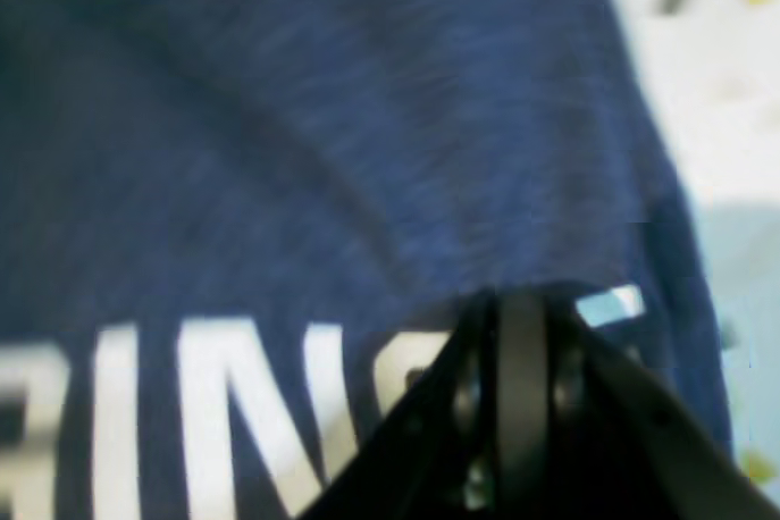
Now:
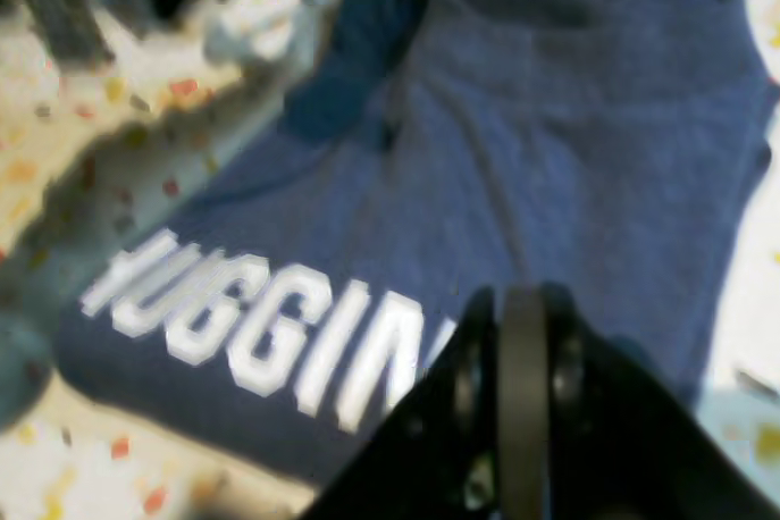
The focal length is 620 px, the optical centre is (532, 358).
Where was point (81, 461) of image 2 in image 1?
out of view
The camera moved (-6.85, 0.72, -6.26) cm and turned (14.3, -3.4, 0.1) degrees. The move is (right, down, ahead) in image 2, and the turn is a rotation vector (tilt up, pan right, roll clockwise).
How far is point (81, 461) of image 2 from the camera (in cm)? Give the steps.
Same point in image 1: out of view, so can't triangulate
Depth by eye ≈ 25.0 cm
